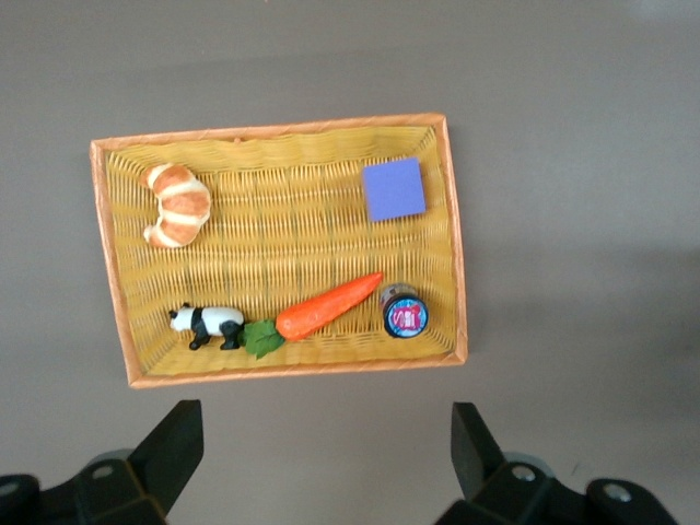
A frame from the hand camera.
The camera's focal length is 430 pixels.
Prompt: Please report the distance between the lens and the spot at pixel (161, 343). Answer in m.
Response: Approximately 0.516 m.

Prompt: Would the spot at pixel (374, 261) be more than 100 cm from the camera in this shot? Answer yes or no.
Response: No.

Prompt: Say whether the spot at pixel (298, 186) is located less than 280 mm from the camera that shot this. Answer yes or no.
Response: No.

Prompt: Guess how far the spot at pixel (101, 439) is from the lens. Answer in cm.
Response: Approximately 55.4 cm.

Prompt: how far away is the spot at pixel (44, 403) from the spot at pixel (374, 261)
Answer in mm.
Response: Approximately 468 mm.

